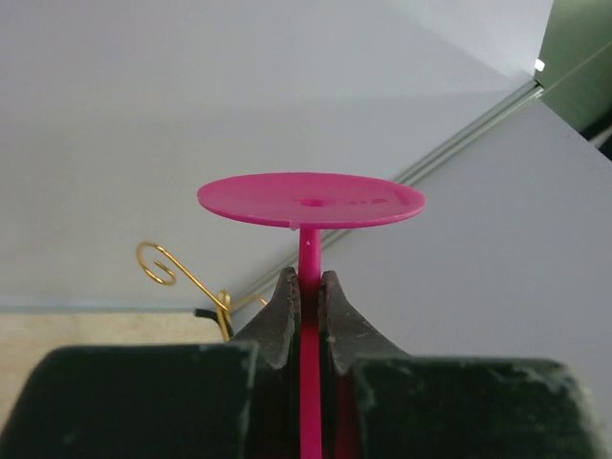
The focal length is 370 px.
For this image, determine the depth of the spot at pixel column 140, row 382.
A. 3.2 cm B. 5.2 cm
A. 3.2 cm
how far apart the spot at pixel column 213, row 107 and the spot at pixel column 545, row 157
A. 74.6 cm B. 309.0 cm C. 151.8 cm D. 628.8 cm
A. 74.6 cm
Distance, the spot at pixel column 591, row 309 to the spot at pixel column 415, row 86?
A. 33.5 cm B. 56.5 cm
B. 56.5 cm
